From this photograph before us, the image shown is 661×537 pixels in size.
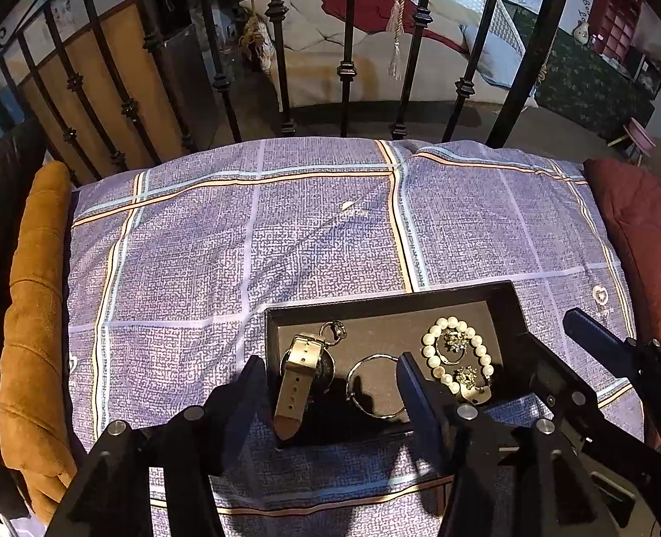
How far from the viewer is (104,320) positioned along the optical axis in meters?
0.211

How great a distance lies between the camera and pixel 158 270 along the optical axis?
23.9 cm

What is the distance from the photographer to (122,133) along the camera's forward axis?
46.9cm

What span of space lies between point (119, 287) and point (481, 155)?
0.466 metres

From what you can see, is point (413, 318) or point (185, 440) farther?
point (413, 318)

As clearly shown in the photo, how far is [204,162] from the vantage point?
0.982 ft

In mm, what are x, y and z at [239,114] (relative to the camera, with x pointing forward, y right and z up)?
(1165, -439, 752)

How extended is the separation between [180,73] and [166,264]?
817mm

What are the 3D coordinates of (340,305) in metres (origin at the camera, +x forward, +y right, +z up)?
(0.191, 0.007, -0.025)

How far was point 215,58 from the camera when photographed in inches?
14.29

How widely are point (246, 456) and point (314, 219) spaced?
213mm

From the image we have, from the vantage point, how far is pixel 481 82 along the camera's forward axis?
77.7cm

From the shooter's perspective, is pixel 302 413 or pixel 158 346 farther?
pixel 158 346

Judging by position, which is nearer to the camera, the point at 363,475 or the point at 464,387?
the point at 363,475

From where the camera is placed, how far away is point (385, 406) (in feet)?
0.636

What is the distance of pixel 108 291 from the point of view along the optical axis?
227 millimetres

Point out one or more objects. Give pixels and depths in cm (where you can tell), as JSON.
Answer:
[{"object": "black tray", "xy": [507, 298], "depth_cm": 20.4}, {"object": "checked bedspread", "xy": [241, 252], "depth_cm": 24.6}, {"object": "pearl bracelet", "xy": [459, 353]}, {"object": "silver hoop", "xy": [374, 385]}, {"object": "strap watch", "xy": [298, 375], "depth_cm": 15.0}]

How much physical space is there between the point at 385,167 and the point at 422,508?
0.338 metres
